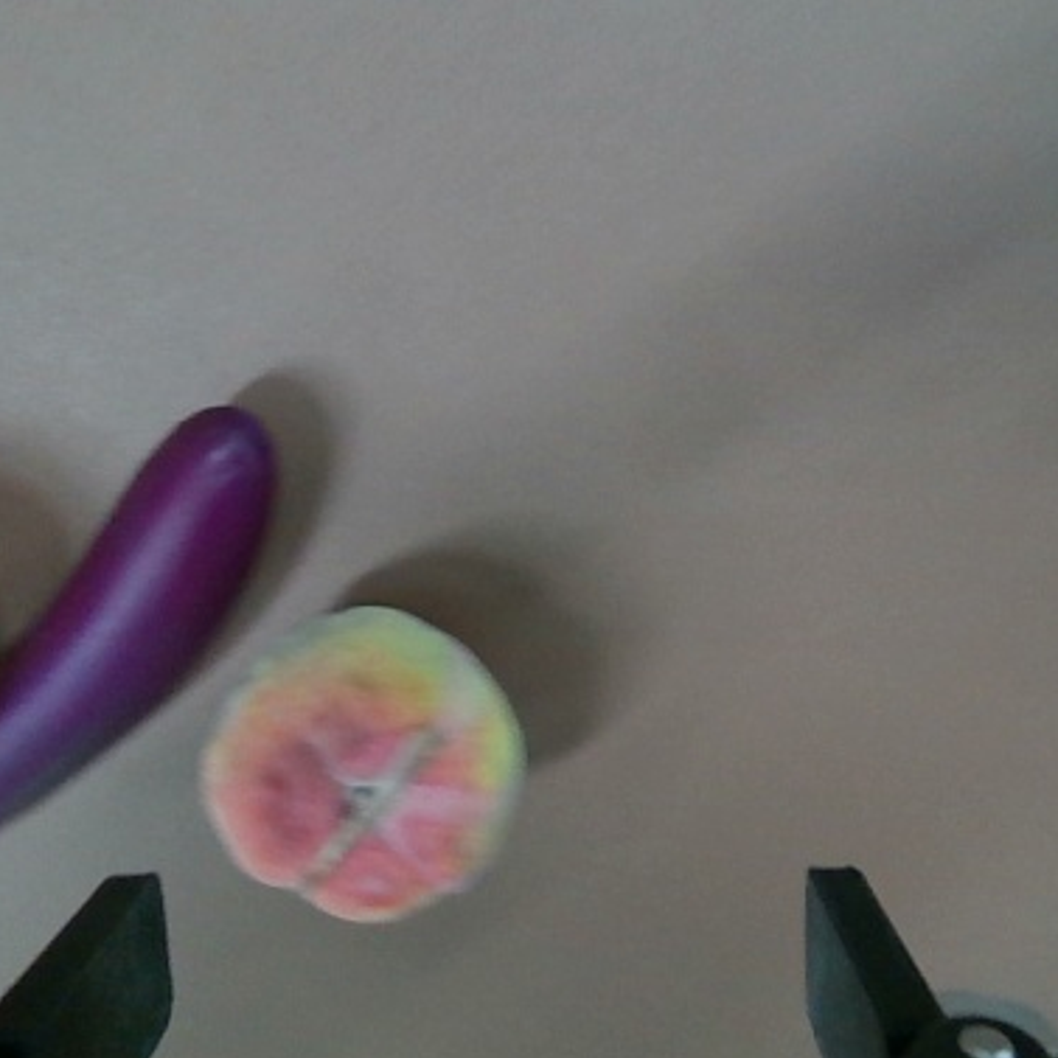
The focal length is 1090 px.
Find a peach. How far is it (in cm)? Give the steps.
Location: (360, 764)
Edge pixels: (232, 696), (503, 831)
Size in pixels = √((503 - 232)² + (831 - 696)²) = 303 px
Actual size ≈ 7.3 cm
Distance from the camera = focal length · actual size / size in pixels = 1090 · 7.3 / 303 = 26.3 cm
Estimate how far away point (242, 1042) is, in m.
0.353
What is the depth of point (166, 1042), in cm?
35.1
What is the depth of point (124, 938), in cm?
13.4
